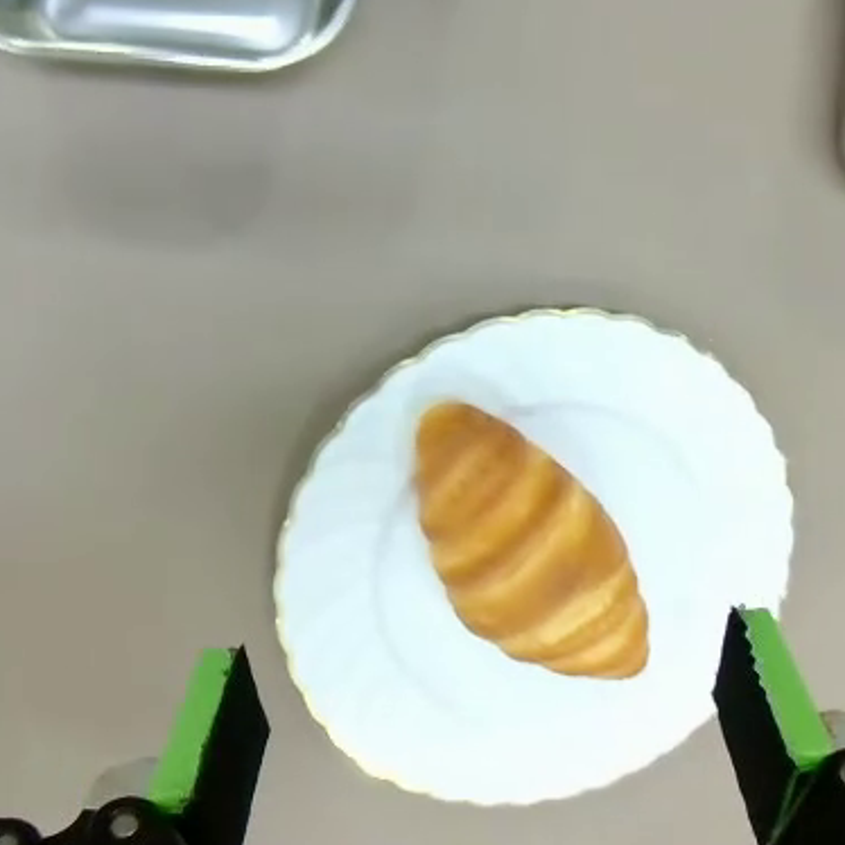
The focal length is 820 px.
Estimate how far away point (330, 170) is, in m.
0.29
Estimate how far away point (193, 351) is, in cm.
29.8
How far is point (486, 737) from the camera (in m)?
0.35
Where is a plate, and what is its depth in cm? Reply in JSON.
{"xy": [423, 701], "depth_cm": 33.8}
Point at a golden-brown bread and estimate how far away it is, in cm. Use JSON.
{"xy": [527, 554], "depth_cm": 29.0}
